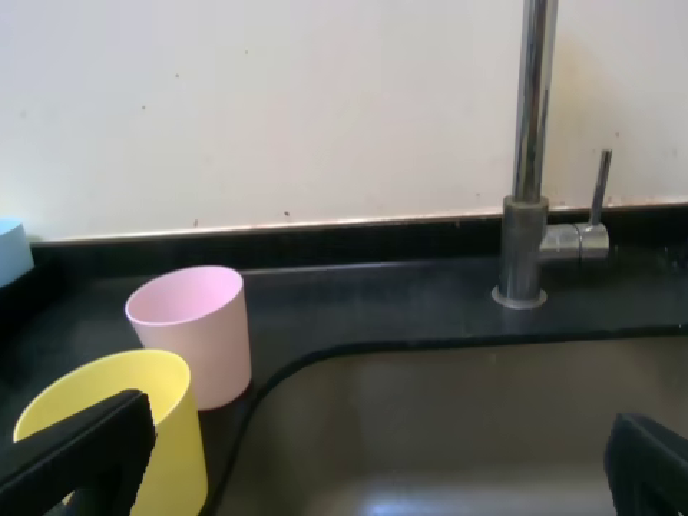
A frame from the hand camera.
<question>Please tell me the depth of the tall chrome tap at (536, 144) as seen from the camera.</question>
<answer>35.8cm</answer>
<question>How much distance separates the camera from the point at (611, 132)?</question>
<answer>45.3cm</answer>
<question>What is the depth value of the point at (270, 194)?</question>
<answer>50.2cm</answer>
